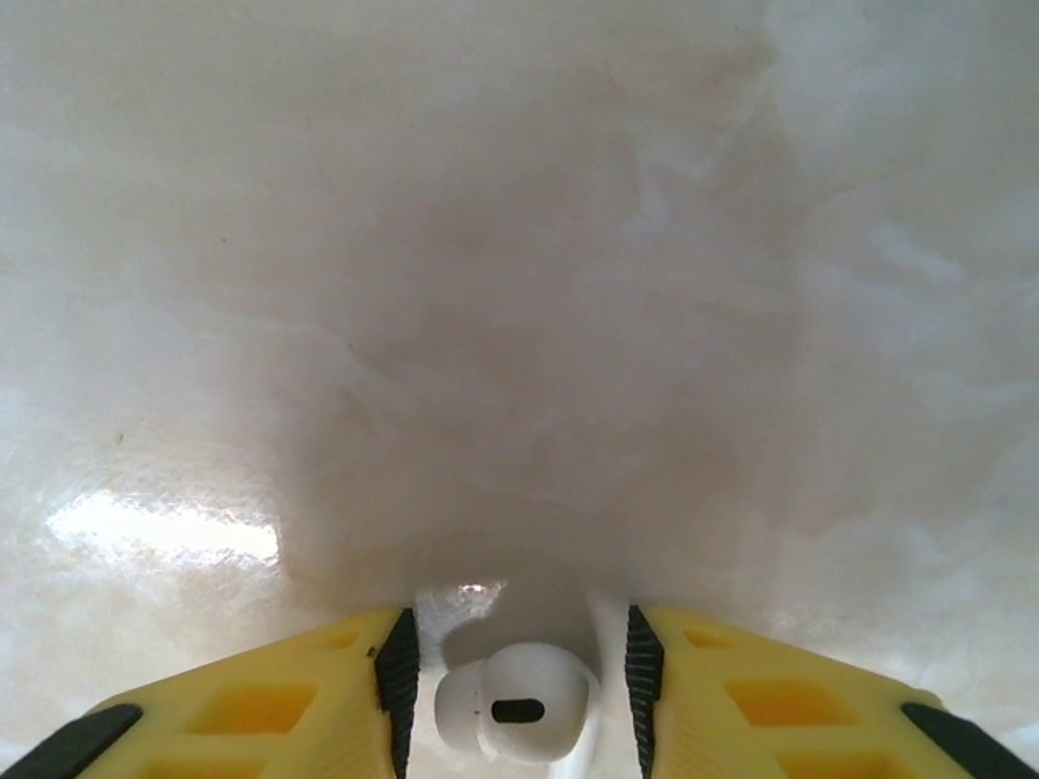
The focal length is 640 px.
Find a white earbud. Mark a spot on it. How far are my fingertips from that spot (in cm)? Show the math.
Where the fingertips would meet: at (524, 637), depth ≈ 9.3 cm
White earbud: at (518, 701), depth ≈ 8.4 cm
Forward = object depth - fingertip depth = 8.4 - 9.3 = -0.9 cm
Right of the fingertips ≈ -0.1 cm
Down from the fingertips ≈ 0.5 cm
Straight-line distance = √(forward² + right² + down²) = √((-0.9)² + (-0.1)² + 0.5²) = 1.0 cm
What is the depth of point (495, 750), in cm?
8.7
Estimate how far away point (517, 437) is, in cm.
8.3
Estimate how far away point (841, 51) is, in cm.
6.9
